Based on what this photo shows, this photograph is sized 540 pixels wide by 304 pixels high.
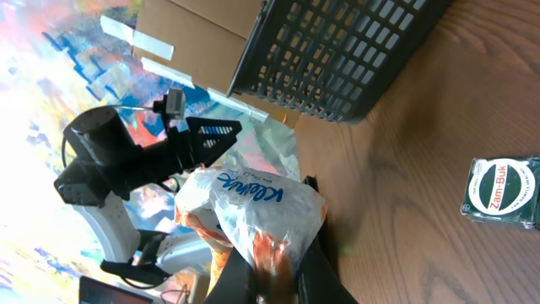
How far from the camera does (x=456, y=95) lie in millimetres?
368

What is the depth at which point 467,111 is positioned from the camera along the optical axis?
345mm

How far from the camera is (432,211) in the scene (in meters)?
0.336

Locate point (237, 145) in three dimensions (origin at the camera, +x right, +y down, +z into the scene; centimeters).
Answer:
(-11.8, -2.0, 107.6)

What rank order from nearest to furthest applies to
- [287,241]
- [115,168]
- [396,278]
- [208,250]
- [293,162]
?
[287,241] < [396,278] < [115,168] < [208,250] < [293,162]

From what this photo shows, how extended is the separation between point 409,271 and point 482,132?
0.611 ft

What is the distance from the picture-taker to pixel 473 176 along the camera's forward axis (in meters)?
0.281

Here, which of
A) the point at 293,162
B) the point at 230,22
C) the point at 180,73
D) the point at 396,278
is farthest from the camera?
the point at 293,162

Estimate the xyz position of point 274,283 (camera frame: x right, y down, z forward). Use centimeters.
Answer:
(0.2, 3.4, 7.0)

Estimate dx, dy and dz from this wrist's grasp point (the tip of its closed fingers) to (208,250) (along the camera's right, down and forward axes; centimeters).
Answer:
(-11.1, 15.4, 42.4)

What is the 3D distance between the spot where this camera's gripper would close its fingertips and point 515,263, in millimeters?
271

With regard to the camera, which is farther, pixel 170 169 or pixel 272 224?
pixel 170 169

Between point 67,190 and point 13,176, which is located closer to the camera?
point 67,190

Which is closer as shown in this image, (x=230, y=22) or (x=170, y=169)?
(x=170, y=169)

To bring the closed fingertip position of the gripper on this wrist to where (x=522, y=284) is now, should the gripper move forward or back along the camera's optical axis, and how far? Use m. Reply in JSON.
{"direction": "forward", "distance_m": 0.136}

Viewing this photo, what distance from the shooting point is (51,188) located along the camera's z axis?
1.172 metres

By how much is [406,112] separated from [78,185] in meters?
0.520

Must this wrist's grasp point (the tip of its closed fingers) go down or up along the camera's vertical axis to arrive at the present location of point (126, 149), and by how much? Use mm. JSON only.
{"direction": "up", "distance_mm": 36}

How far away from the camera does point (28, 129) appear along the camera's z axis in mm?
1009

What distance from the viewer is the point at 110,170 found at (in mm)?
391

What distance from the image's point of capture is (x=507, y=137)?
28.7cm

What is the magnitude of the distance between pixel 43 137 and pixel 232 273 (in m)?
1.282

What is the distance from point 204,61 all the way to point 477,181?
0.804 m

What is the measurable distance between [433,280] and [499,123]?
0.189 meters

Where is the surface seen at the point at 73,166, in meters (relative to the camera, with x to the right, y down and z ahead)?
(-0.285, 0.023, 0.399)

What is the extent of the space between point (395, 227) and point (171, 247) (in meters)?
0.419

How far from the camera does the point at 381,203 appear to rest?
42.5cm
